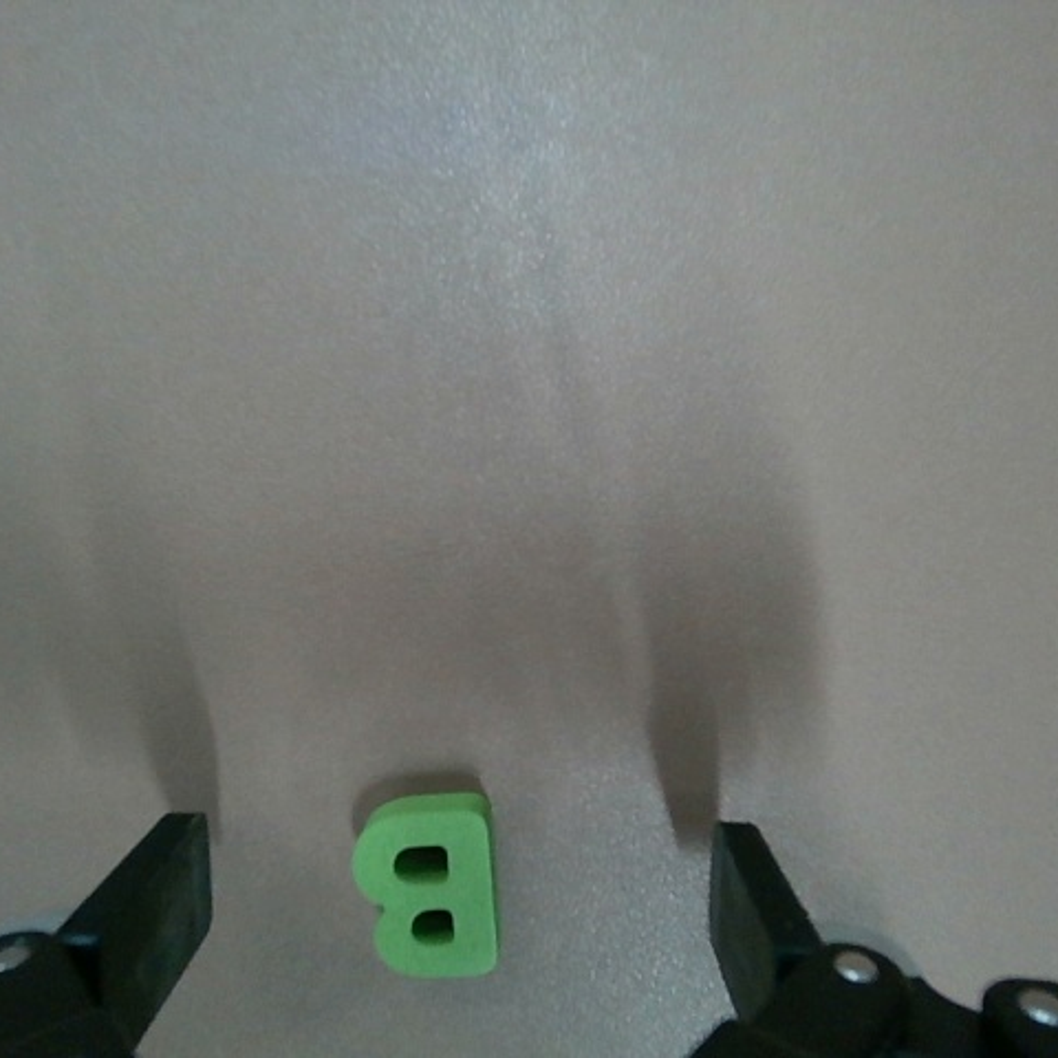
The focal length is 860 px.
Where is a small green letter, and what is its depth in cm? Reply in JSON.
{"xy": [424, 858], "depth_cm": 15.7}
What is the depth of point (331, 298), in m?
0.148
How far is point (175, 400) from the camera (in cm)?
15.0
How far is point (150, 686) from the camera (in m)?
0.156
